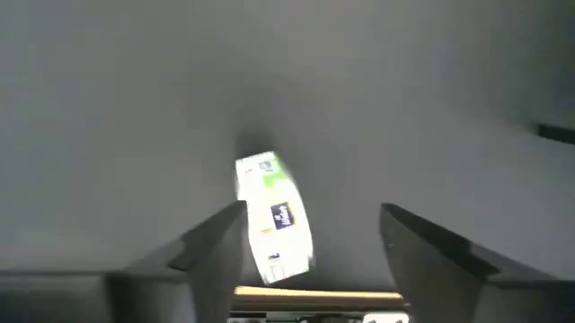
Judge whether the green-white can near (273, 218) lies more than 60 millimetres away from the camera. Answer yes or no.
Yes
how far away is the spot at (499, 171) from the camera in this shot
277 millimetres
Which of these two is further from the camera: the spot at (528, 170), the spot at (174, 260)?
The spot at (528, 170)
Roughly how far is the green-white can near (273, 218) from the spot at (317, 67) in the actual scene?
119 millimetres
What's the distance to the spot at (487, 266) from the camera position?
62 millimetres
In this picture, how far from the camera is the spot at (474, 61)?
232 millimetres
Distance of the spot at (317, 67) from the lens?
211 millimetres
